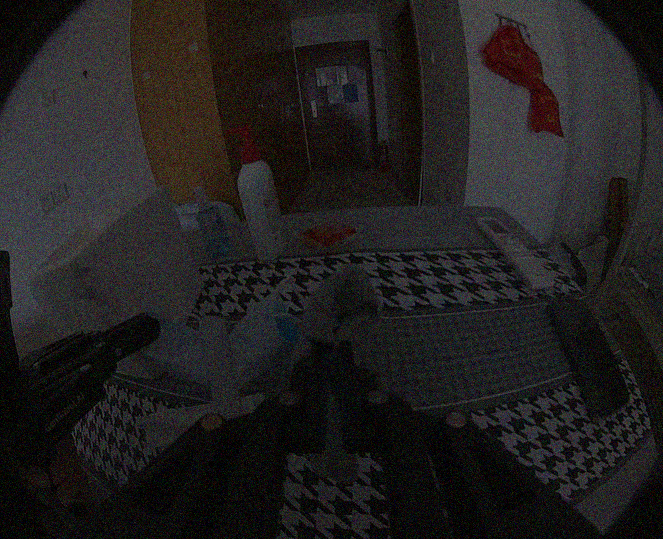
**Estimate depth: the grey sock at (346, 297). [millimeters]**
Approximately 118 millimeters.

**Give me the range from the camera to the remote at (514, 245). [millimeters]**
Approximately 308 millimeters.

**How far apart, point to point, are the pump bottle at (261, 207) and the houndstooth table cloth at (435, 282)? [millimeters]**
Approximately 245 millimeters.

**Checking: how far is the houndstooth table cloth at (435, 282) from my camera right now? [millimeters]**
Approximately 295 millimeters.

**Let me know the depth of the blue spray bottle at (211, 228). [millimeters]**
Approximately 376 millimeters.

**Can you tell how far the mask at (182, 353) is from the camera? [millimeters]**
Approximately 157 millimeters.

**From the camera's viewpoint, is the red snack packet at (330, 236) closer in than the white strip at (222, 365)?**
No.

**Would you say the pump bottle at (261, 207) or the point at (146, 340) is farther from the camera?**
The pump bottle at (261, 207).

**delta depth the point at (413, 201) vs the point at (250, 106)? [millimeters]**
Approximately 988 millimeters.

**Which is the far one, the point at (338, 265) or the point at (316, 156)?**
The point at (316, 156).

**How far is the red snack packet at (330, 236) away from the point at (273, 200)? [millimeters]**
Approximately 97 millimeters.

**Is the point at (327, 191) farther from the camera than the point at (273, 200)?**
Yes.

